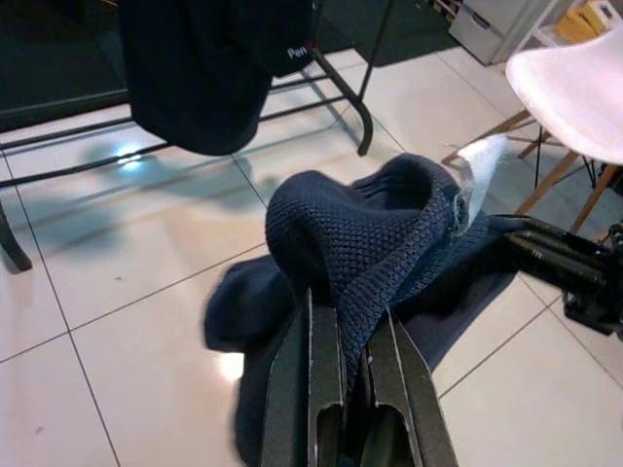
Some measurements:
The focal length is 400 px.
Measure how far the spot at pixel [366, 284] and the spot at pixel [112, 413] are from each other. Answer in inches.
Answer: Roughly 34.8 inches.
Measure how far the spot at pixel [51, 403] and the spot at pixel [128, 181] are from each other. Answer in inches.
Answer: Roughly 21.3 inches.
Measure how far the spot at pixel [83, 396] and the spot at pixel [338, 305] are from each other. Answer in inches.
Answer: Roughly 35.5 inches.
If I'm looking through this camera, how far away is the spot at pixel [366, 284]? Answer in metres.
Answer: Roughly 0.081 metres.
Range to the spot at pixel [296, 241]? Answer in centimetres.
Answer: Roughly 10.1 centimetres.
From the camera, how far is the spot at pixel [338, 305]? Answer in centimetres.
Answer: Roughly 8.0 centimetres.
